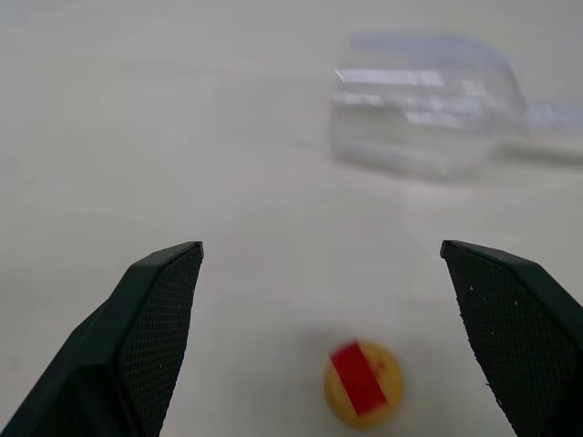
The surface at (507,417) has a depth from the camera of 7.1cm.
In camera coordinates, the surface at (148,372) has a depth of 6.6cm.
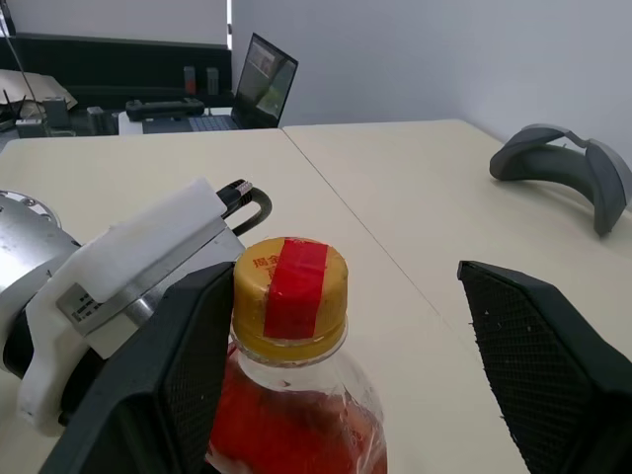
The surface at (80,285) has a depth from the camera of 9.3cm.
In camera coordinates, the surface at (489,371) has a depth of 8.7cm.
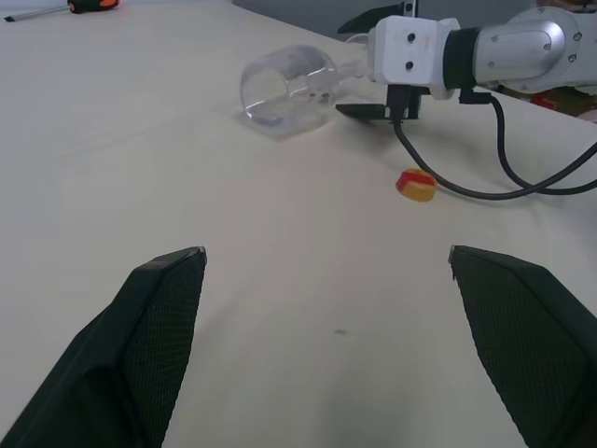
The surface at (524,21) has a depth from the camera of 25.8cm.
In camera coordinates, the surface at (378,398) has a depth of 16.6cm.
